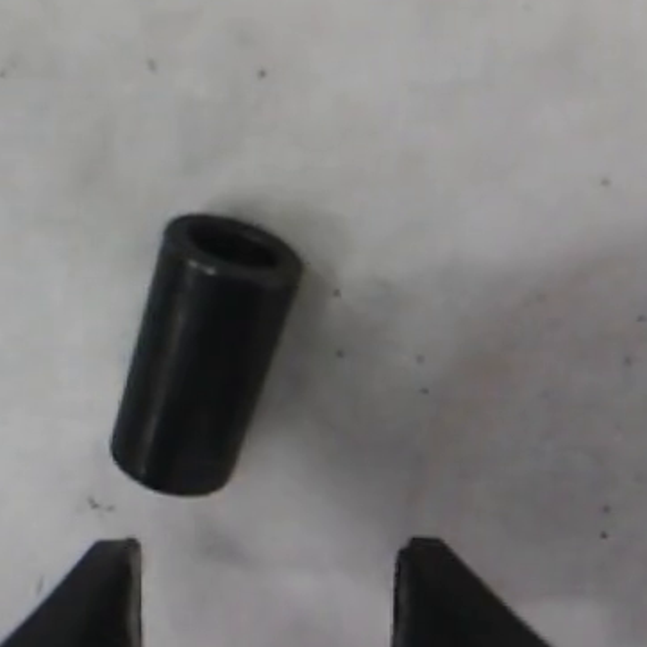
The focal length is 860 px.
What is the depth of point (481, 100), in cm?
10.4
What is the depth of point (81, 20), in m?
0.107
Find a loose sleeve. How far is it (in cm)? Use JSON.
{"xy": [206, 356], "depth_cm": 11.1}
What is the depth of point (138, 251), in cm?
12.0
